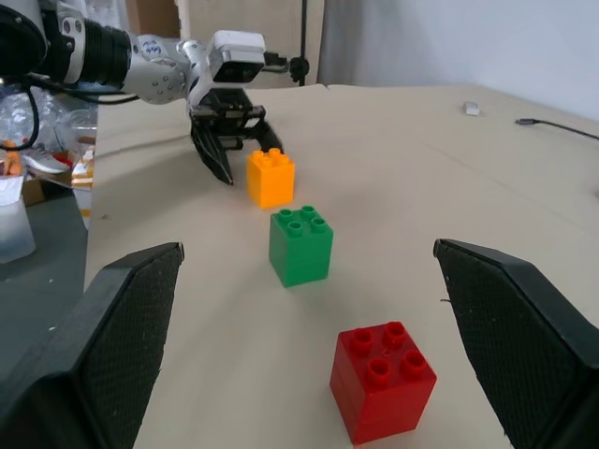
the red cube at (382, 380) depth value (cm):
14
the surface at (231, 296) depth (cm):
23
further back: the surface at (221, 409) or the surface at (531, 270):
surface at (221, 409)
est. distance the red cube at (382, 380) to the surface at (91, 70) (cm):
33
depth reading for the surface at (348, 400) (cm):
16
d(the surface at (231, 296), the surface at (531, 270)) (cm):
18
line length the surface at (348, 400) to the surface at (216, 139) (cm):
27
distance from the surface at (221, 409) to the surface at (266, 65) (cm):
29
